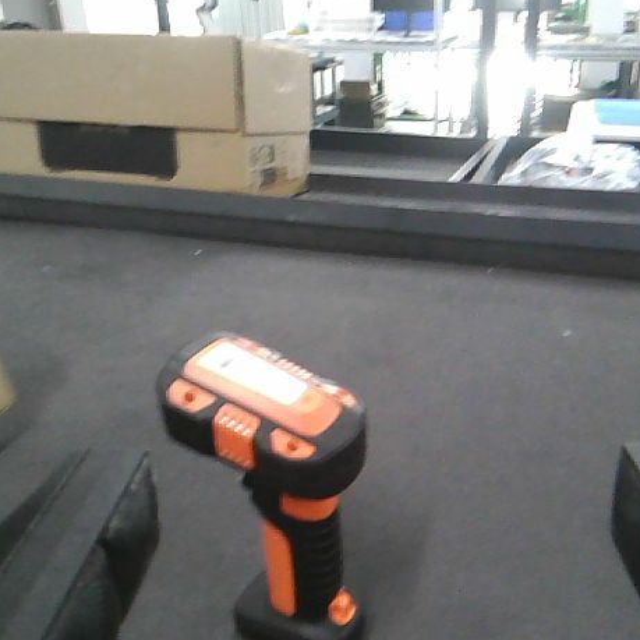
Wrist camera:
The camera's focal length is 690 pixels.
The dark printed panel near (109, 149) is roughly 7.0cm across.
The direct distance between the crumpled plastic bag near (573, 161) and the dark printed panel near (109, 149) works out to 98.2cm.
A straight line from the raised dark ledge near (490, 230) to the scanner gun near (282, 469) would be 65.5cm long.
